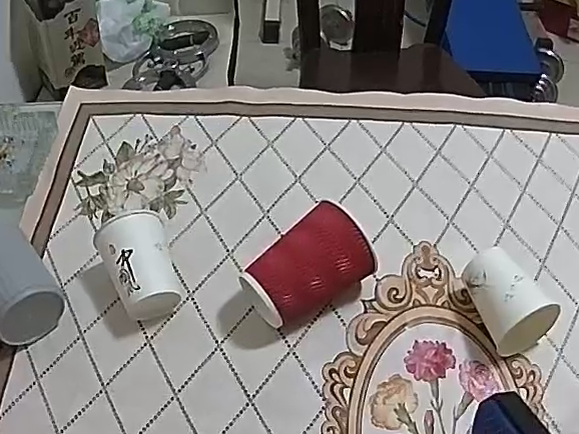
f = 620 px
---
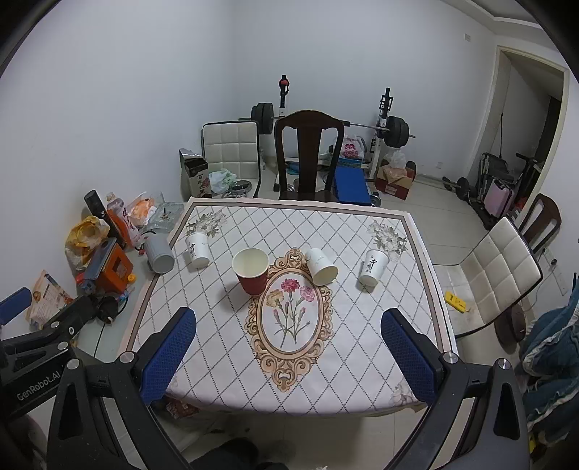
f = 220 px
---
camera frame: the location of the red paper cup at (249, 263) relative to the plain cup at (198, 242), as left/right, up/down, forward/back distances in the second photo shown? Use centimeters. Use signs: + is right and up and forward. 17.0, -5.0, -9.2
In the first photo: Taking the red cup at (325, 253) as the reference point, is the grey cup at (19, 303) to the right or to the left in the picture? left
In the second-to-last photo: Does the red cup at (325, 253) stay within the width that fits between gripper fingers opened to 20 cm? Yes
